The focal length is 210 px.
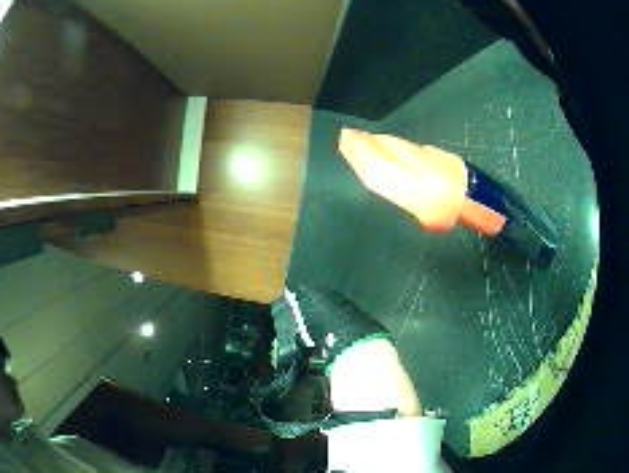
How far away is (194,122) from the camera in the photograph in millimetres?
503

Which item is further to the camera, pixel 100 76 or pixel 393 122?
pixel 393 122

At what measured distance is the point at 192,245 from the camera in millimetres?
597

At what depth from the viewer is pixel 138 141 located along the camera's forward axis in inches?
12.19

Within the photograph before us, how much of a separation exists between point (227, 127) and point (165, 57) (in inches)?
10.94

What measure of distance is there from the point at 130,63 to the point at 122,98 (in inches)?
3.25

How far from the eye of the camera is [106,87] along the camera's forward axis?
18.1 cm

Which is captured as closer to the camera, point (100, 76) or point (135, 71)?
point (100, 76)

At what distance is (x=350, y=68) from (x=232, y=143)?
1.251 feet

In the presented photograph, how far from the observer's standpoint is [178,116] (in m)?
0.455

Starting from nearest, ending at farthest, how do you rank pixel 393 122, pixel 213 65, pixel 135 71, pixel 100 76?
pixel 100 76
pixel 135 71
pixel 213 65
pixel 393 122

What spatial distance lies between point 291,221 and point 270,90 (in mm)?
379

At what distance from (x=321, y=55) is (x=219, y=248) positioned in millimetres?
586

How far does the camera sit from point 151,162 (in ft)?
1.225

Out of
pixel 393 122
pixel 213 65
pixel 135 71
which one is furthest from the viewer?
pixel 393 122

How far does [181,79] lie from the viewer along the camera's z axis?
368 mm

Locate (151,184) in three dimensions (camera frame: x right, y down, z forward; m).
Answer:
(-0.383, -0.133, 0.390)

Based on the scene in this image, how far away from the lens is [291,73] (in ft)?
1.310

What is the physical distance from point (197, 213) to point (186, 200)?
3.48 inches

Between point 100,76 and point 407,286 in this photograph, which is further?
point 407,286

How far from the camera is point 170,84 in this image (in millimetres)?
375

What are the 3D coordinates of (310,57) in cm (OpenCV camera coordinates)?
(2.0, -34.8, 33.7)

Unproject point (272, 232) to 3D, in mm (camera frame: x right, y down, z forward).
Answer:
(-124, -13, 627)
